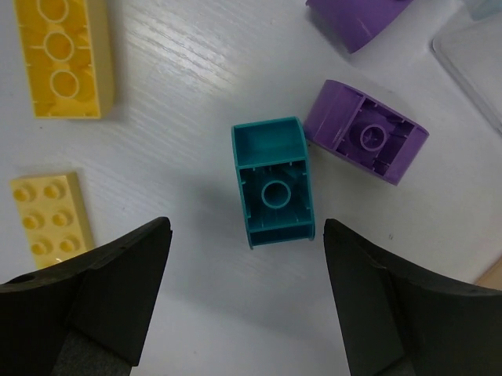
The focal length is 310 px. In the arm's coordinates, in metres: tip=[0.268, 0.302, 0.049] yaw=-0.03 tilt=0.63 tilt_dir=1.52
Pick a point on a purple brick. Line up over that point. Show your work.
Purple brick: at (347, 121)
Spot straight below the gripper: (245, 225)
Offset right in the image ≈ 0.049 m
Offset up in the image ≈ 0.049 m
Image right, in the arm's axes = (cos(yaw), sin(yaw)) = (cos(-0.03), sin(-0.03)) = (1.000, -0.030)
Image up, in the arm's axes = (-sin(yaw), cos(yaw)) = (0.030, 1.000)
Move = offset right × image right + offset up × image up = 0.049 × (1.000, -0.030) + 0.049 × (0.030, 1.000) = (0.050, 0.048) m
Goal = tip + move = (0.268, 0.302) + (0.050, 0.048) = (0.318, 0.350) m
Length of the move = √(0.050² + 0.048²) = 0.069 m
Already lined up (within 0.02 m)? 0.069 ≥ 0.02, so no
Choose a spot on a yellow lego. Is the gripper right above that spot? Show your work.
Yellow lego: at (65, 41)
Spot straight below the gripper: (245, 225)
Offset right in the image ≈ -0.080 m
Offset up in the image ≈ 0.085 m
Image right, in the arm's axes = (cos(yaw), sin(yaw)) = (cos(-0.03), sin(-0.03)) = (1.000, -0.030)
Image up, in the arm's axes = (-sin(yaw), cos(yaw)) = (0.030, 1.000)
Move = offset right × image right + offset up × image up = -0.080 × (1.000, -0.030) + 0.085 × (0.030, 1.000) = (-0.077, 0.087) m
Goal = tip + move = (0.268, 0.302) + (-0.077, 0.087) = (0.191, 0.389) m
Length of the move = √((-0.077)² + 0.087²) = 0.116 m
Lined up (within 0.02 m)? 0.116 ≥ 0.02, so no
